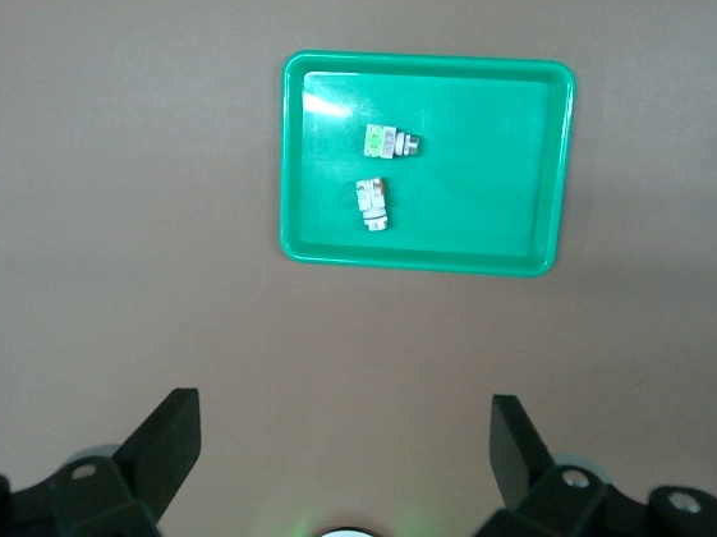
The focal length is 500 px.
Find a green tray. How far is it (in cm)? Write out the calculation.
Location: (473, 203)
Endpoints: (282, 157), (565, 169)
Size in the image = sqrt((565 - 282)^2 + (169 - 157)^2) = 283 px
Physical size: about 33.7 cm
Depth = focal length * physical size / size in the image = 500 * 33.7 / 283 = 59.5 cm
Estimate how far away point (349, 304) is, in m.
0.652
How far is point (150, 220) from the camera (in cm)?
64.6
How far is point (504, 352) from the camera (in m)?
0.652
